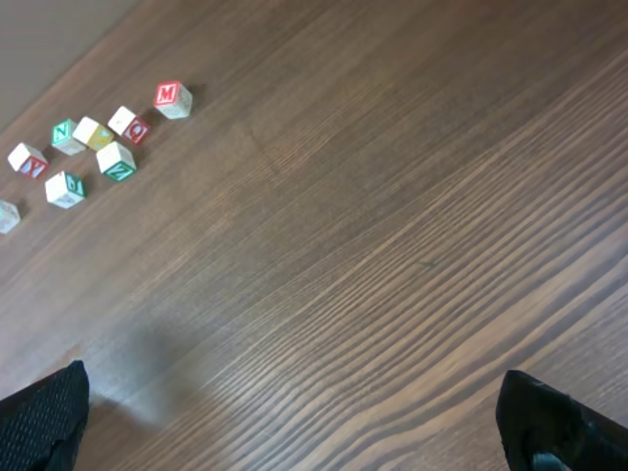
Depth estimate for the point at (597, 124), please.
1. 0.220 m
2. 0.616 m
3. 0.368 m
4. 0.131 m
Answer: 3
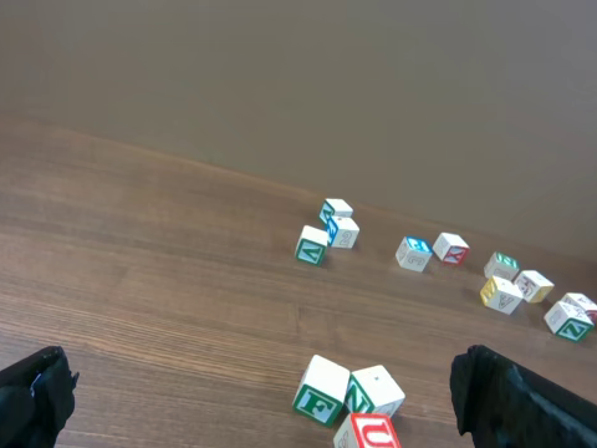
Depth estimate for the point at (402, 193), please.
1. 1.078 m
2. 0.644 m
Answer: 2
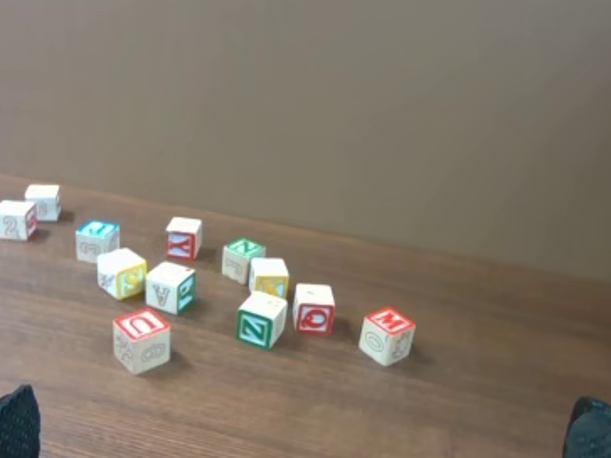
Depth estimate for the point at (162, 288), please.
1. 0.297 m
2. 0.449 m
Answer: 2
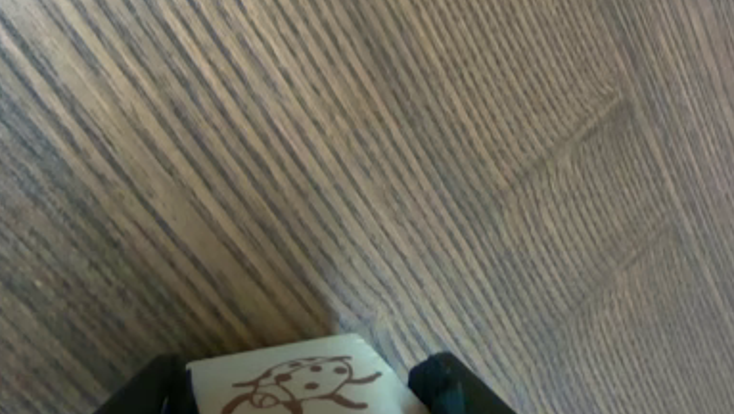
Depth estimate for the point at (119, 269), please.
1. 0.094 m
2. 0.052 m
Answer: 1
